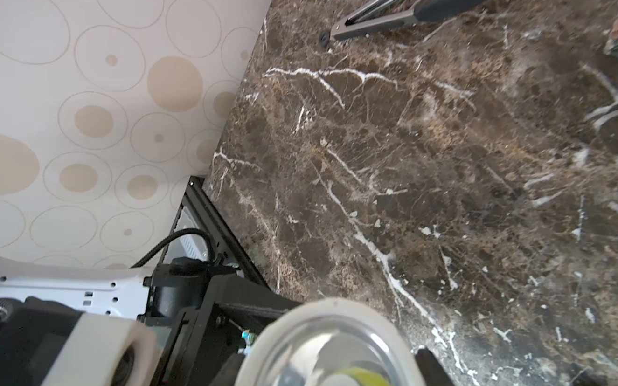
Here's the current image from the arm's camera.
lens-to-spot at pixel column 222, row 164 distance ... 67.4 centimeters
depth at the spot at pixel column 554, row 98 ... 26.4 centimeters
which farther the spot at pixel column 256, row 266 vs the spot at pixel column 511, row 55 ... the spot at pixel column 256, row 266
